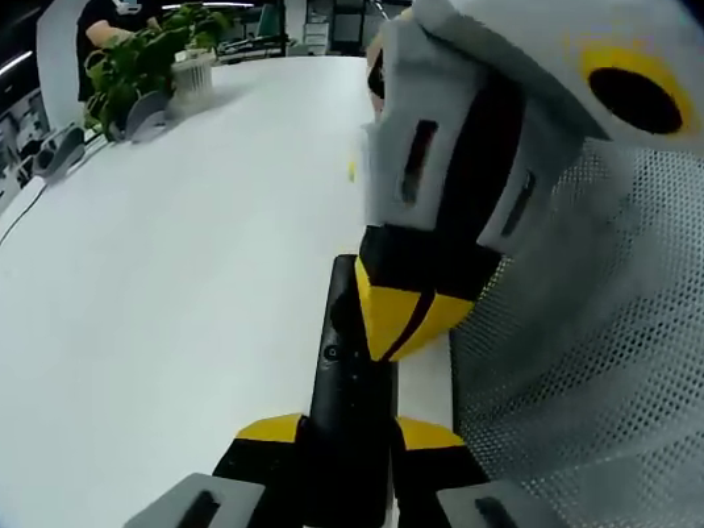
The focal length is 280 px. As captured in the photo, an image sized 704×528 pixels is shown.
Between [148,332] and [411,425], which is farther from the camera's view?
[148,332]

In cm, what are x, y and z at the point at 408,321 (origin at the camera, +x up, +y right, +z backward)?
(-2.3, 2.3, -10.8)

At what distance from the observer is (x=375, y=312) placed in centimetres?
9.7

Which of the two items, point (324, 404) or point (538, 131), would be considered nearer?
point (538, 131)

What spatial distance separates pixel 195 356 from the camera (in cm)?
13.5

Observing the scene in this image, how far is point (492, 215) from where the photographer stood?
0.278 feet

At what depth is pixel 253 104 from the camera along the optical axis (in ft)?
1.472

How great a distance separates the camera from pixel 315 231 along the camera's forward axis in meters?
0.207

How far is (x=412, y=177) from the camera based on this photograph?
78mm

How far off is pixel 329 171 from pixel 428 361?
20.2 centimetres

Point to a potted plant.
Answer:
[140, 59]

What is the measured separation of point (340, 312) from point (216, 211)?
0.156m

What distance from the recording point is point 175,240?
0.643 feet

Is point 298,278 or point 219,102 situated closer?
point 298,278

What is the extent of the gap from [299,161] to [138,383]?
0.253m

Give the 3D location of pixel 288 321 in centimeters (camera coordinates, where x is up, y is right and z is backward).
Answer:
(-3.3, -3.6, -15.5)

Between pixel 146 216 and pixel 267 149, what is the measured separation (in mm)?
159

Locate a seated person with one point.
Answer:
[121,7]

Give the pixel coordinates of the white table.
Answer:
[153,283]

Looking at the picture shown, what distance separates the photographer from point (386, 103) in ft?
0.211

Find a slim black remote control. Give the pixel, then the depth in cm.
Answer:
(342, 396), 11.4 cm
